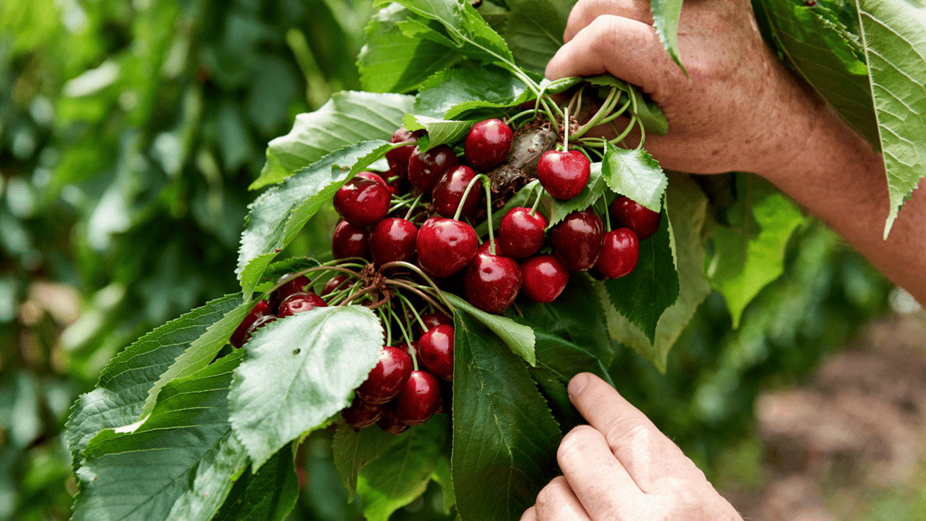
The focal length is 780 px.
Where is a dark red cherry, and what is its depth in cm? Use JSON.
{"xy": [445, 245], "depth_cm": 29.3}
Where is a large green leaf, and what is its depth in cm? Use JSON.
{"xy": [166, 457], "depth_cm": 27.8}
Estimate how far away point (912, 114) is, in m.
0.334
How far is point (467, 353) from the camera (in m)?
0.302
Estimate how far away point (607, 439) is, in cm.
32.7
